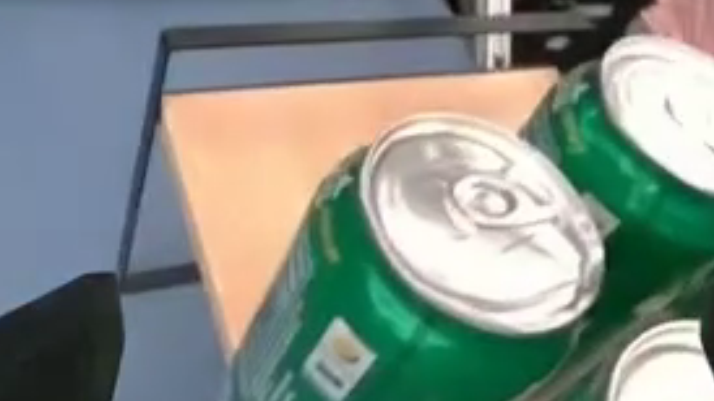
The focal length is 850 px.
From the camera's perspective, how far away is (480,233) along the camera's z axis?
0.181m

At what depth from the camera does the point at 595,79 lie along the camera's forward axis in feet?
0.743

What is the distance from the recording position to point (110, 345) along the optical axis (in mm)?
103

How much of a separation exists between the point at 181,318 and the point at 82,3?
23.3 cm

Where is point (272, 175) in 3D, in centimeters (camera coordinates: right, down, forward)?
(-3.3, -1.0, 32.2)

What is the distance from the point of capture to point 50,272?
436 millimetres

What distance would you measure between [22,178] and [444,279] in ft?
1.145

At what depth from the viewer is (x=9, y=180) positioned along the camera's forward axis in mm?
455

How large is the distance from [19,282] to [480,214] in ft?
1.024

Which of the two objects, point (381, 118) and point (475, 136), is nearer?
point (475, 136)

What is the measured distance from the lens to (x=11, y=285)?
424 millimetres

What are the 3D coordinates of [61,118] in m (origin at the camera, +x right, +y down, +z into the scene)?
(-0.174, -0.049, 0.489)

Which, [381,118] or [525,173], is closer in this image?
[525,173]

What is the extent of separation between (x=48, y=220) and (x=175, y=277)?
7.5 centimetres

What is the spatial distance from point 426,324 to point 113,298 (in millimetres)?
89

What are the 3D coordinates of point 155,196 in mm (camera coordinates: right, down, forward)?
(-117, -3, 487)

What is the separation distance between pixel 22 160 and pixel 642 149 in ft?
1.186

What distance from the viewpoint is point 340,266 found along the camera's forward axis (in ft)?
0.618

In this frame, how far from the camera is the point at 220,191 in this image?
0.311 meters

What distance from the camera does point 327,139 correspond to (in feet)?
1.121
